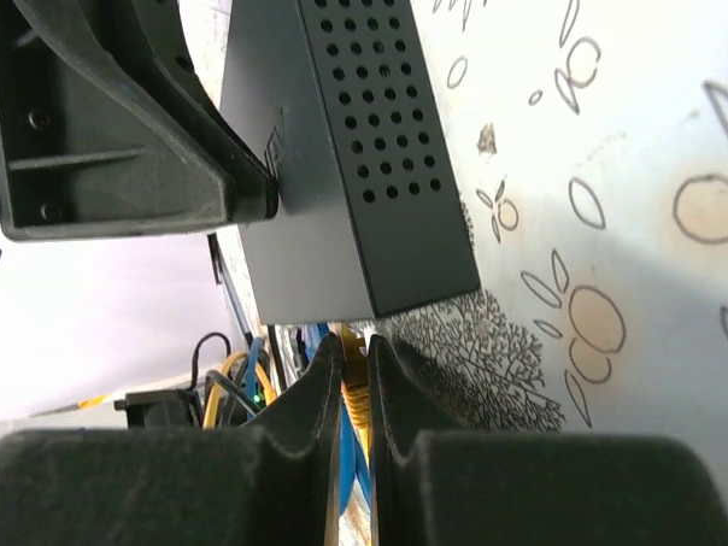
**Estimate how far from the lens point (x=542, y=40) is. No need to be exact.**
71 millimetres.

**Estimate how far from the lens point (x=544, y=9) is. No need to be exact.**
69 millimetres.

**Estimate how far from the lens point (x=133, y=150) is. No need to be exact.**
140 millimetres.

**Estimate how far from the lens point (x=169, y=254) is. No need to be exact.**
696 millimetres.

**Estimate how far from the lens point (x=288, y=287) is. No need to be exact.**
155 millimetres.

**Estimate how far from the lens point (x=104, y=376) is. No need to be exact.**
752 millimetres.

